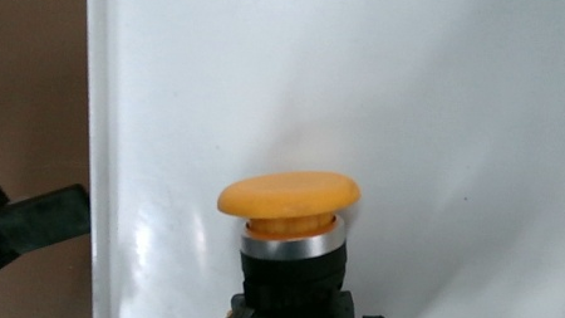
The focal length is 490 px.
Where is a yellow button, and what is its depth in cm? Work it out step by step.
Pixel: (284, 205)
Opposite edges: (222, 210), (358, 199)
Apparent size = √((358 - 222)² + (210 - 199)²) = 136 px
Actual size ≈ 3.8 cm
Distance from the camera = focal length × actual size / apparent size = 490 × 3.8 / 136 = 13.7 cm
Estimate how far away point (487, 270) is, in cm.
18.1
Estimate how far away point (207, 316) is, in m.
0.189
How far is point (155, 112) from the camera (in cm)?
17.3
